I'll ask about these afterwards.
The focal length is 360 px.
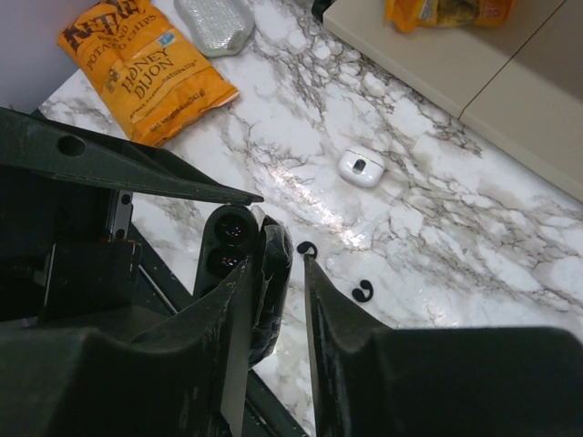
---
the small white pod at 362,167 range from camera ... 43.2 cm.
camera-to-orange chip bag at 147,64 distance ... 49.9 cm.
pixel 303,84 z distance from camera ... 49.7 cm.
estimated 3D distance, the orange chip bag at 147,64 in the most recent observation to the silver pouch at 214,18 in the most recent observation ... 12.2 cm.
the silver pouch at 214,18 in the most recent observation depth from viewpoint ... 52.5 cm.
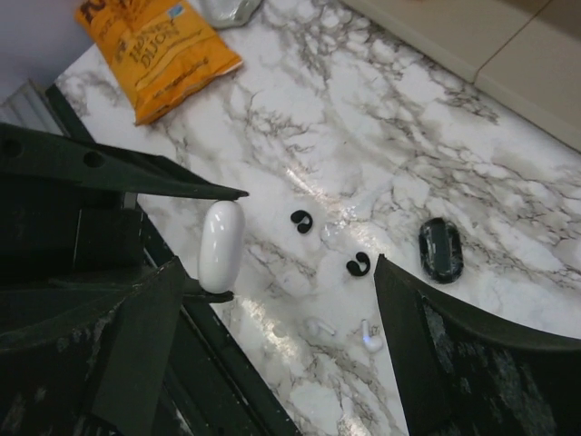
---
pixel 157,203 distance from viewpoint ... 47.1 cm.
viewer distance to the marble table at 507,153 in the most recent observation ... 37.9 cm.
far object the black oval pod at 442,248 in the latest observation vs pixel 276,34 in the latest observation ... Pixel 276,34 in the latest observation.
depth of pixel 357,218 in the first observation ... 44.4 cm.
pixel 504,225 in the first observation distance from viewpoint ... 41.2 cm.
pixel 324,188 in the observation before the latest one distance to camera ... 45.9 cm.
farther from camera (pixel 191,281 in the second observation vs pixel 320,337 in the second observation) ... Pixel 320,337 in the second observation.
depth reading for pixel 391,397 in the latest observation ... 34.5 cm.
